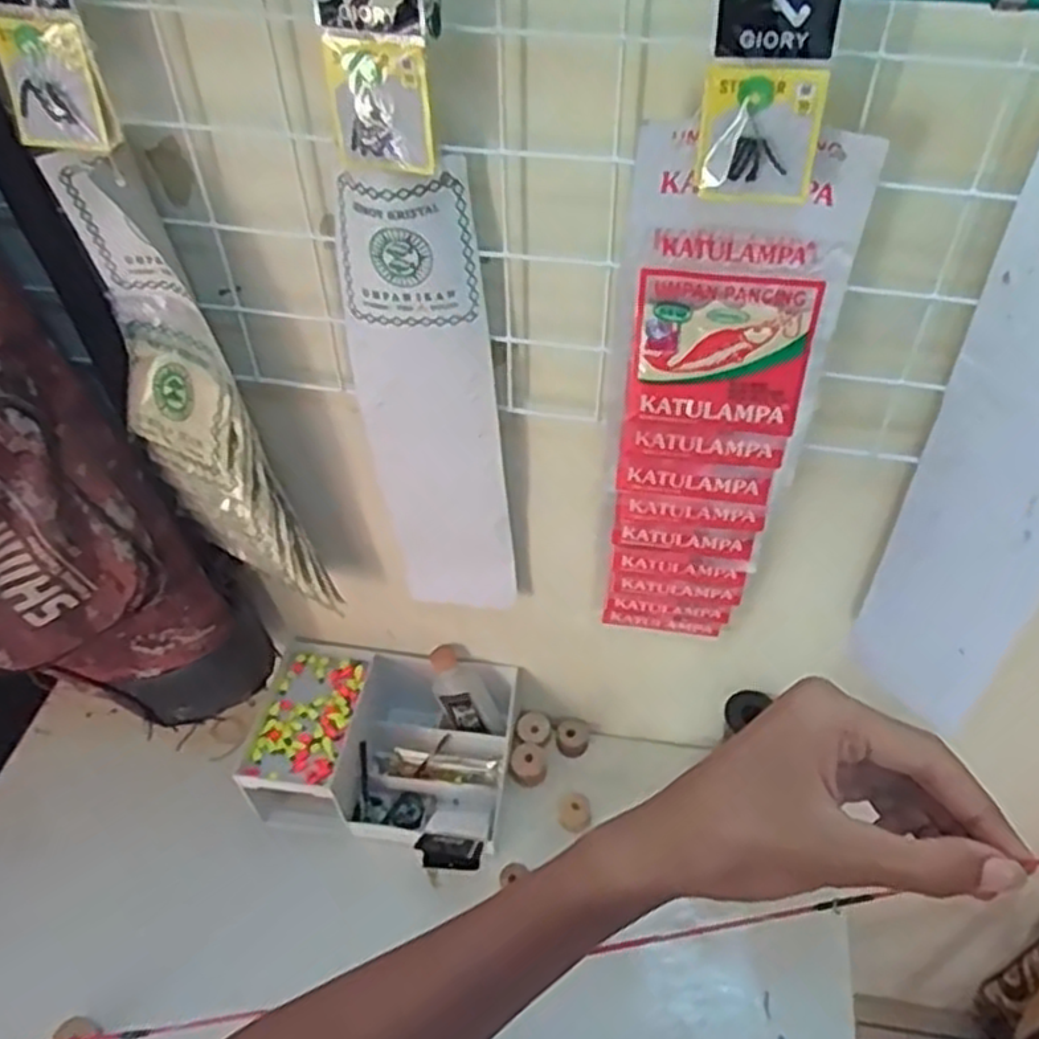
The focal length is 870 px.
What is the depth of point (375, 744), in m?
0.784
